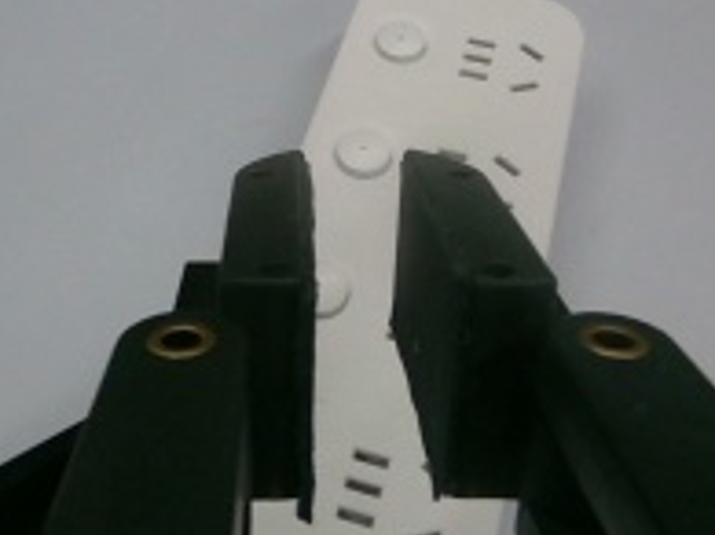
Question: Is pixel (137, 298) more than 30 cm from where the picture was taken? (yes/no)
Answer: No.

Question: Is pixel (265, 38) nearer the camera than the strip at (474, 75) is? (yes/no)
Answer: No.

